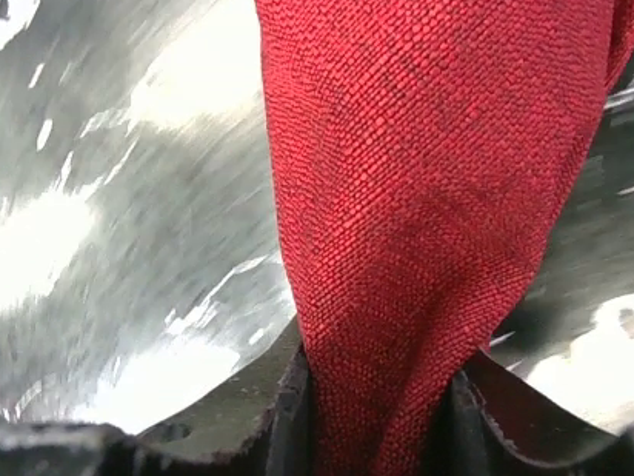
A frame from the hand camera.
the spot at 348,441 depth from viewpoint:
10.8 cm
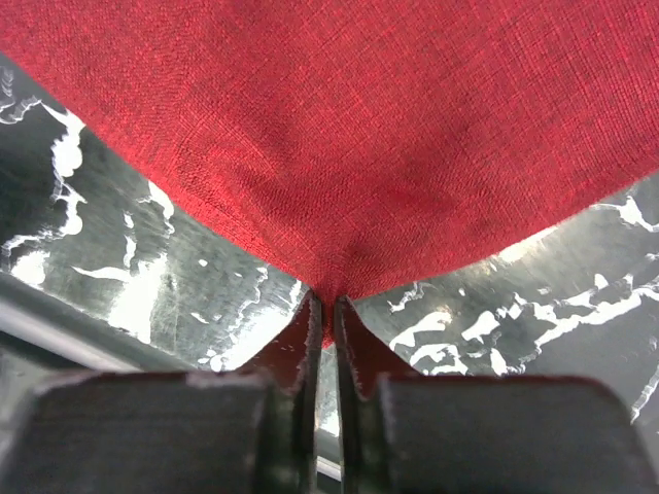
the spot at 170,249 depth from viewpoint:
14.8 cm
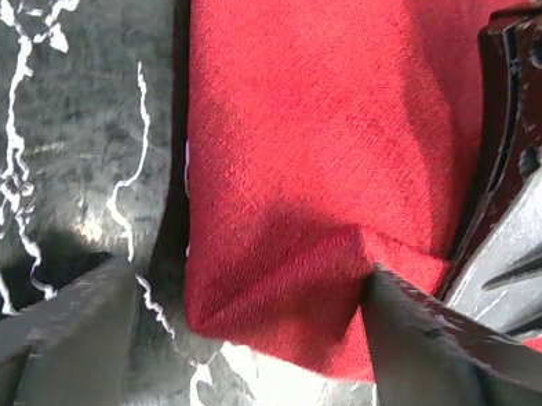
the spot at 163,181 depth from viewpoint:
16.0 cm
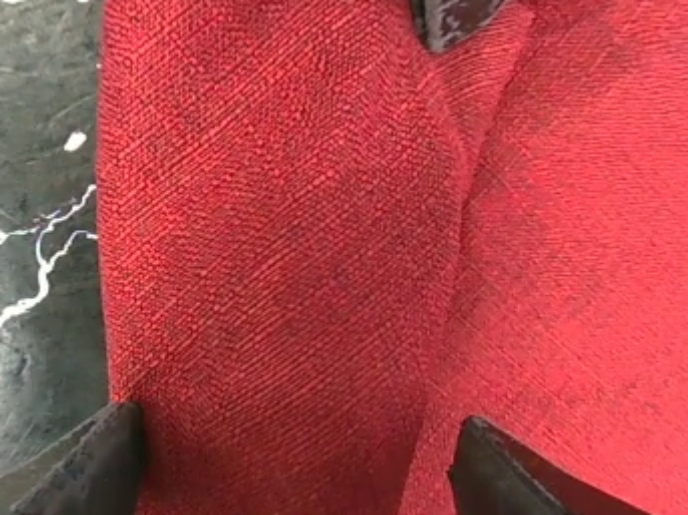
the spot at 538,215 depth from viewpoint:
17.5 cm
